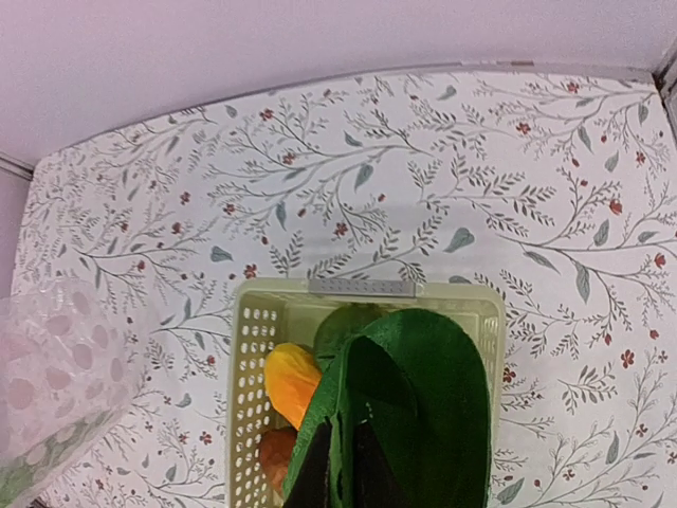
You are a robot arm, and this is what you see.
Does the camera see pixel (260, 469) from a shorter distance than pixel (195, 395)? Yes.
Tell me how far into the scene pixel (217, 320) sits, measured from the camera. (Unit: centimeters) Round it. 38cm.
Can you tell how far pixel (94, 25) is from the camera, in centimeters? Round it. 29cm.
